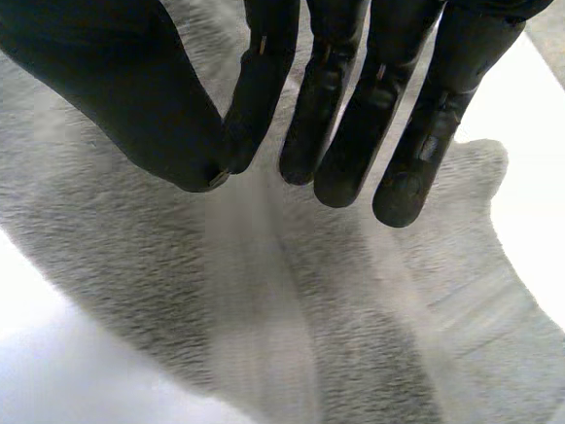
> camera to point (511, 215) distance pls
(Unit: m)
approx. 0.311 m
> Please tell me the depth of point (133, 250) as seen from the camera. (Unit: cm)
approx. 14.8 cm
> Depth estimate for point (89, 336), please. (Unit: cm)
approx. 12.9 cm
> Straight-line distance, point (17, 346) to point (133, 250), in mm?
approx. 48 mm
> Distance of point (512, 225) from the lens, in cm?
approx. 30.5 cm
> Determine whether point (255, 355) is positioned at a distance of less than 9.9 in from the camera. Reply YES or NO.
YES
